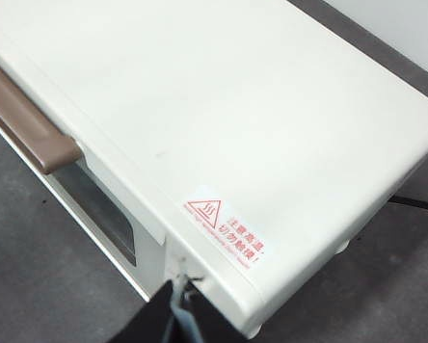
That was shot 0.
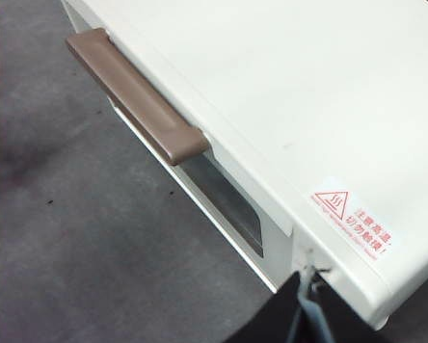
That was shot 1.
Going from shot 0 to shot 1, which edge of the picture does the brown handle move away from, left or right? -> left
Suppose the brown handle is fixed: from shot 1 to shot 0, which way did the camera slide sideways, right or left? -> right
